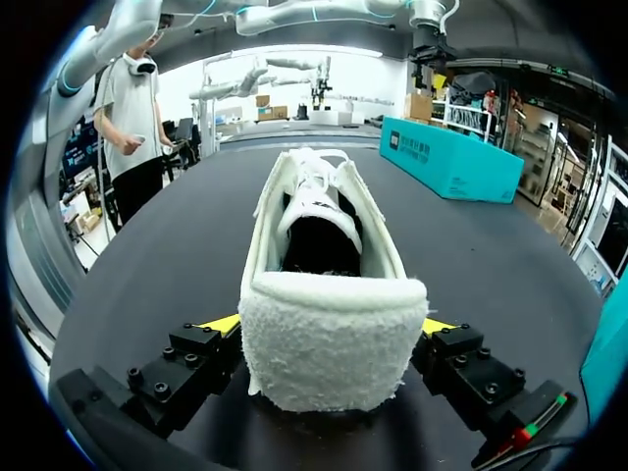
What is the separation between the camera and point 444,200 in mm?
367

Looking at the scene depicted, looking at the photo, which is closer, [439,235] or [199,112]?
[439,235]

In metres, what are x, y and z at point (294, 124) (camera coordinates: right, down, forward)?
(-0.307, -1.106, 1.700)

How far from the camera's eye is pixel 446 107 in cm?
278.7

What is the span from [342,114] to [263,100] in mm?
2514

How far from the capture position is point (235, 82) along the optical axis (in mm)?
1198

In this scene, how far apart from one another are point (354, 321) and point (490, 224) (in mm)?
397

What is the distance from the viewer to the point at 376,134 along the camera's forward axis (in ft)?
4.096

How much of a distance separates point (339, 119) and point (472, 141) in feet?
5.496

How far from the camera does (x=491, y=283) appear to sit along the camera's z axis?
186 mm

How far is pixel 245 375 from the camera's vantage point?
11.4 cm

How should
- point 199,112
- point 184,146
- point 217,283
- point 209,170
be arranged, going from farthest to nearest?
1. point 184,146
2. point 199,112
3. point 209,170
4. point 217,283

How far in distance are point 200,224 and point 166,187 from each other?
12.01 inches

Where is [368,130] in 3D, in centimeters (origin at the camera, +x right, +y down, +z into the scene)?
(31.6, -85.6, 141.0)

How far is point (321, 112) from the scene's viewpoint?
1717 millimetres

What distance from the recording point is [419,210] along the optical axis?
32.2cm

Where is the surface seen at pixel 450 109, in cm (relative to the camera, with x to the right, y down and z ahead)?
(226.5, -243.3, 270.6)

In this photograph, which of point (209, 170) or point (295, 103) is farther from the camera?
point (295, 103)

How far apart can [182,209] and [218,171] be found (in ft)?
0.754

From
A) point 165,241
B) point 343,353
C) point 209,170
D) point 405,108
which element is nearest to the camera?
point 343,353

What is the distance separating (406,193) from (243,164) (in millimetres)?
445

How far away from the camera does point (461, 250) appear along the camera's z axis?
237 mm

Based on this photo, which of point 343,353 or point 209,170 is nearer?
point 343,353
